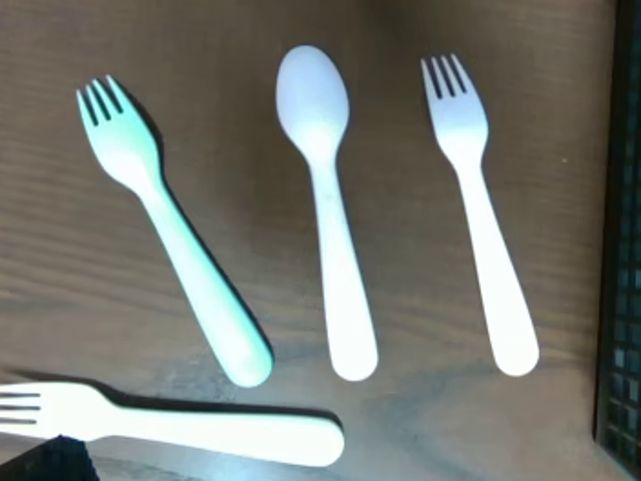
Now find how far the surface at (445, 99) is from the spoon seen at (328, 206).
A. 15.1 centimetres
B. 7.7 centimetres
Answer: B
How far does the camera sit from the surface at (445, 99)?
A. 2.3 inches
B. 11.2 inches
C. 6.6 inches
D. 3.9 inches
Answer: B
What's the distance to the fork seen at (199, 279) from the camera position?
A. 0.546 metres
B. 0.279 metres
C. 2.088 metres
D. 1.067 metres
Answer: B
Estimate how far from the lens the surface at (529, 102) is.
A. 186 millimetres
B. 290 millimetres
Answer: B
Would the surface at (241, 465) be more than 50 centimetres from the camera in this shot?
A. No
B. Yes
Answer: A
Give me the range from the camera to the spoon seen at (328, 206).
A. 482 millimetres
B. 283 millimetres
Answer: B
